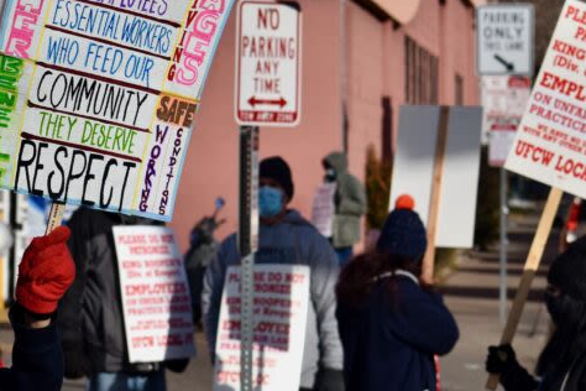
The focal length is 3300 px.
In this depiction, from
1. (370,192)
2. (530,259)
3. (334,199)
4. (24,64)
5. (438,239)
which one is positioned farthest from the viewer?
(370,192)

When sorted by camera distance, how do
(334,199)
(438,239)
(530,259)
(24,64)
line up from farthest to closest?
(334,199) > (438,239) > (530,259) > (24,64)

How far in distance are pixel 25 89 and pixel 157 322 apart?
19.7 feet

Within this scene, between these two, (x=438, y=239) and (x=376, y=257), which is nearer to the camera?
(x=376, y=257)

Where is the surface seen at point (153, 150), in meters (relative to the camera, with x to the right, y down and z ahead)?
(-0.38, -0.12, 9.04)

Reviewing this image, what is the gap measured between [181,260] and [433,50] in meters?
53.0

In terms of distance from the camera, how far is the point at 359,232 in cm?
3673

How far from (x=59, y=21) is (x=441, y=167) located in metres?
6.76

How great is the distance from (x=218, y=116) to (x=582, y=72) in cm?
2436

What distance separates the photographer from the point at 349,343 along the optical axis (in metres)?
13.7

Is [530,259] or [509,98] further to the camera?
[509,98]

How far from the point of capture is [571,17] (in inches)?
548

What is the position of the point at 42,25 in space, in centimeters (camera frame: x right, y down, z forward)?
(-70, -48, 922)

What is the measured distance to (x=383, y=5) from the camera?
1862 inches

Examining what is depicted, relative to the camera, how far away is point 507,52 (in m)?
36.3

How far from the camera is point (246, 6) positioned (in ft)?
40.7

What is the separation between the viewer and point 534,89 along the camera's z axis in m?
13.9

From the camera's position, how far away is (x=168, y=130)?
9159 millimetres

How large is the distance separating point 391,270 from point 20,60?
462 centimetres

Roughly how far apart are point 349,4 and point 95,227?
2767 centimetres

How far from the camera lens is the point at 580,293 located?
11.1 metres

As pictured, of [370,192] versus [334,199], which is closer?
[334,199]

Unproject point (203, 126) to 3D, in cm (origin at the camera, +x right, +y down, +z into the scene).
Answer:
(-103, -79, 3799)
